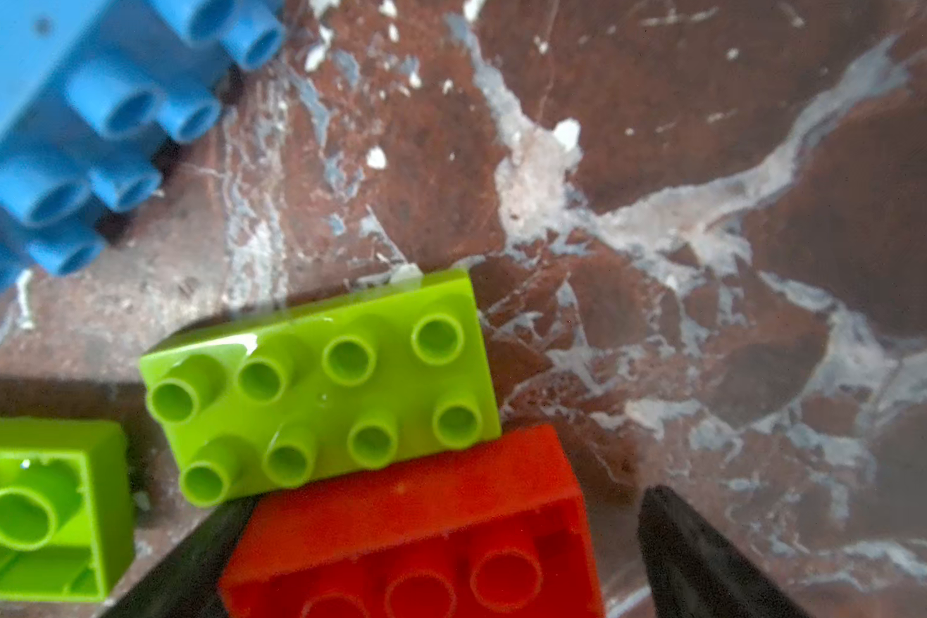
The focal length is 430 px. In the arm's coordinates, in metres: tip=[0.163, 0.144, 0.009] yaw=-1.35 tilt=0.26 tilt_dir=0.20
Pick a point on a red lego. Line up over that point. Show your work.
Red lego: at (445, 546)
Spot straight below the gripper: (443, 505)
Offset right in the image ~ 0.000 m
Offset up in the image ~ 0.006 m, after correcting for the viewing angle (in raw pixels, the point is below the landing spot)
Image right, in the arm's axes = (cos(yaw), sin(yaw)) = (cos(-1.35), sin(-1.35)) = (0.219, -0.976)
Image up, in the arm's axes = (-sin(yaw), cos(yaw)) = (0.976, 0.219)
Move = offset right * image right + offset up * image up = 0.000 * (0.219, -0.976) + 0.006 * (0.976, 0.219) = (0.006, 0.001) m
Goal = tip + move = (0.163, 0.144) + (0.006, 0.001) = (0.169, 0.145) m
Distance to move = sqrt(0.006**2 + 0.001**2) = 0.006 m
Lined up to begin with (within 0.02 m)? 0.006 < 0.02, so yes
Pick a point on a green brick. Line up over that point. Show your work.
Green brick: at (340, 385)
Spot straight below the gripper: (443, 505)
Offset right in the image ~ -0.020 m
Offset up in the image ~ 0.030 m
Image right, in the arm's axes = (cos(yaw), sin(yaw)) = (cos(-1.35), sin(-1.35)) = (0.219, -0.976)
Image up, in the arm's axes = (-sin(yaw), cos(yaw)) = (0.976, 0.219)
Move = offset right * image right + offset up * image up = -0.020 * (0.219, -0.976) + 0.030 * (0.976, 0.219) = (0.025, 0.026) m
Goal = tip + move = (0.163, 0.144) + (0.025, 0.026) = (0.188, 0.170) m
Distance to move = sqrt(0.025**2 + 0.026**2) = 0.036 m
Lined up to begin with (within 0.02 m)? 0.036 >= 0.02, so no
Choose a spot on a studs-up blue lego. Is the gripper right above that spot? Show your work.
Studs-up blue lego: at (61, 8)
Spot straight below the gripper: (443, 505)
Offset right in the image ~ -0.043 m
Offset up in the image ~ 0.084 m
Image right, in the arm's axes = (cos(yaw), sin(yaw)) = (cos(-1.35), sin(-1.35)) = (0.219, -0.976)
Image up, in the arm's axes = (-sin(yaw), cos(yaw)) = (0.976, 0.219)
Move = offset right * image right + offset up * image up = -0.043 * (0.219, -0.976) + 0.084 * (0.976, 0.219) = (0.073, 0.060) m
Goal = tip + move = (0.163, 0.144) + (0.073, 0.060) = (0.236, 0.204) m
Distance to move = sqrt(0.073**2 + 0.060**2) = 0.094 m
Lined up (within 0.02 m)? 0.094 >= 0.02, so no
